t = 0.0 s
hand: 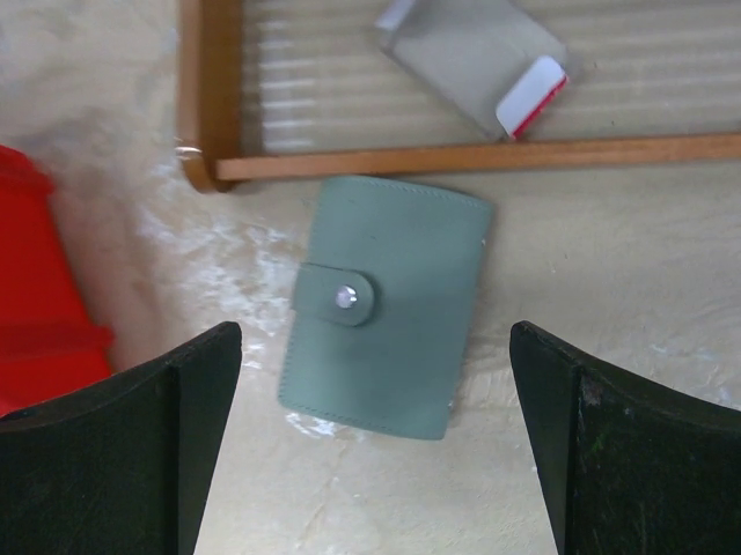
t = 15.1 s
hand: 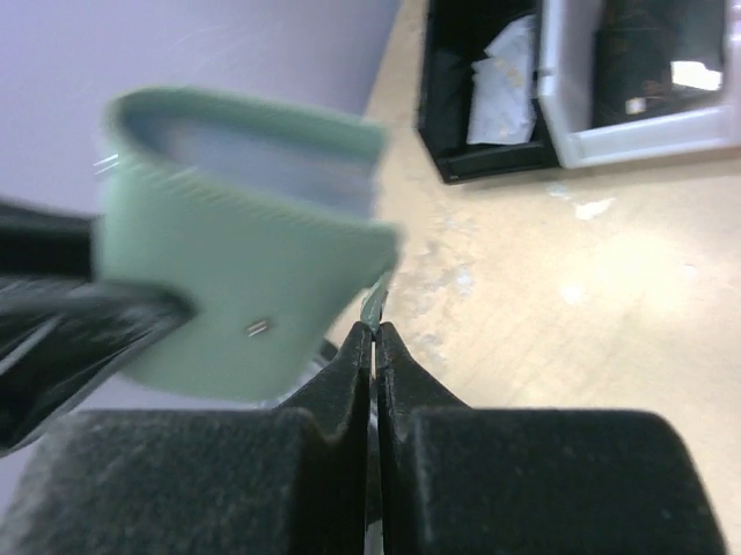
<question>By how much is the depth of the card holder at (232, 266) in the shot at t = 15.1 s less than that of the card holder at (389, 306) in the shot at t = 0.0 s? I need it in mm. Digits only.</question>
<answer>73</answer>
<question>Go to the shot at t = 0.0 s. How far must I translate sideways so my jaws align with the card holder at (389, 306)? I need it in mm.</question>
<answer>right by 6</answer>
